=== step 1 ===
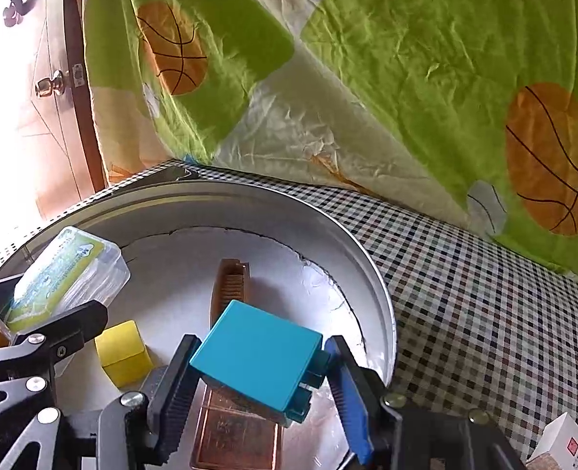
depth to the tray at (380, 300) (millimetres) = 147
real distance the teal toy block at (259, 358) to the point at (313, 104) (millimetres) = 320
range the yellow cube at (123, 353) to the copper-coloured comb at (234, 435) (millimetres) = 78
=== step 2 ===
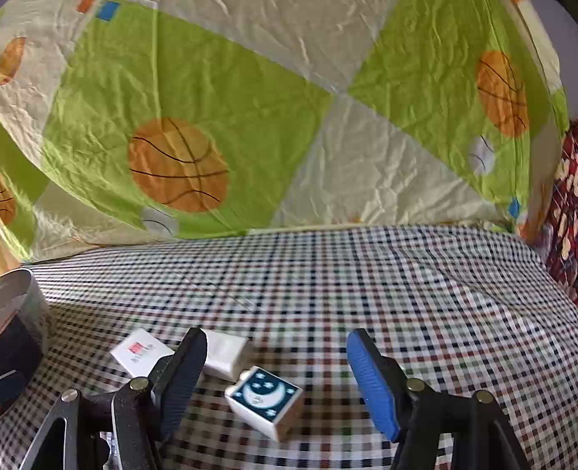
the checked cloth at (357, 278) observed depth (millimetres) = 289
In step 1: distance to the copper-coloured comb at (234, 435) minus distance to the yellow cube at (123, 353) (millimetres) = -26
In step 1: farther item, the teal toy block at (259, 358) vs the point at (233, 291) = point at (233, 291)
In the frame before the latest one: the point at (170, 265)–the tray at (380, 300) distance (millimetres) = 173
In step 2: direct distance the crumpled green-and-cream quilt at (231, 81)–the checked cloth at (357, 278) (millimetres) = 295
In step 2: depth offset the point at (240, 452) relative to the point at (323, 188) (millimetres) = -255
